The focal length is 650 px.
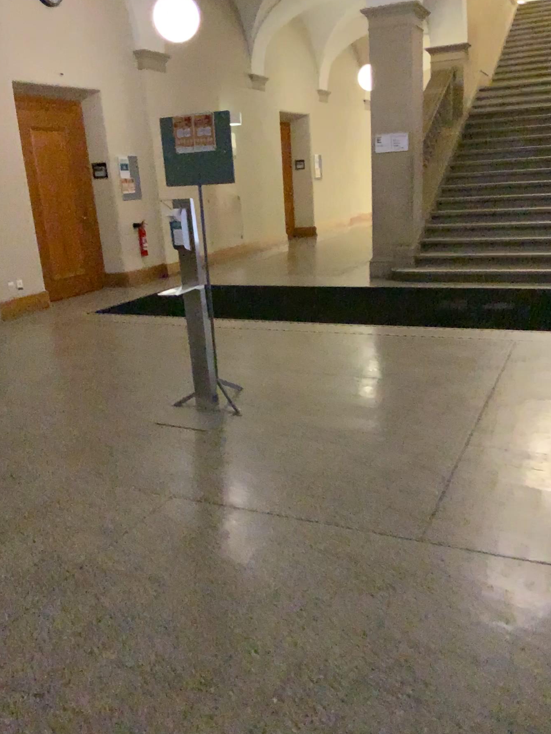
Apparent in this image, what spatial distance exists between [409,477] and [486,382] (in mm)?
1549

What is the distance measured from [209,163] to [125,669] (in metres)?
2.85

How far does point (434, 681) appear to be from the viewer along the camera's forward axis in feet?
6.23

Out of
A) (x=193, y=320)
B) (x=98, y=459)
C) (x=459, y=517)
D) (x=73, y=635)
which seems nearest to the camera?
(x=73, y=635)

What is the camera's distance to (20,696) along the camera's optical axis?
1949 millimetres

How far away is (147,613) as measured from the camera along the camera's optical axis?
2.29 meters

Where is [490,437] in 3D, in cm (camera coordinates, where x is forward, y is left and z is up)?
(353, -116, -38)

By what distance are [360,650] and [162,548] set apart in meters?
0.98

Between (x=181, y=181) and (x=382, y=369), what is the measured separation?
1.95m

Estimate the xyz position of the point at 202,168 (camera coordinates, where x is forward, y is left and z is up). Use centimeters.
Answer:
(390, 43, 119)

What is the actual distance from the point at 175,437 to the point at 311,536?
1.36 m

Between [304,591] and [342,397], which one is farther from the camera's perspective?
[342,397]

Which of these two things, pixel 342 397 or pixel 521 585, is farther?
pixel 342 397

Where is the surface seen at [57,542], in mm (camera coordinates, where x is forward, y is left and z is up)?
(2782, 923, -745)

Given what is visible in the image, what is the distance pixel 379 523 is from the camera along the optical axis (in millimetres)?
2758

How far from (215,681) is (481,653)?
0.81 metres

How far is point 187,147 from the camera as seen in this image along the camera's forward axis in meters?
3.88

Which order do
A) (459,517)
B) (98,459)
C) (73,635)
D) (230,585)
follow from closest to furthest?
1. (73,635)
2. (230,585)
3. (459,517)
4. (98,459)

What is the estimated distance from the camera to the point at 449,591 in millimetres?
2285

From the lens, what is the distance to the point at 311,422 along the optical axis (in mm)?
3898

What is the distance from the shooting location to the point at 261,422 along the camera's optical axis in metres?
3.95

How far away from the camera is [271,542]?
268 cm
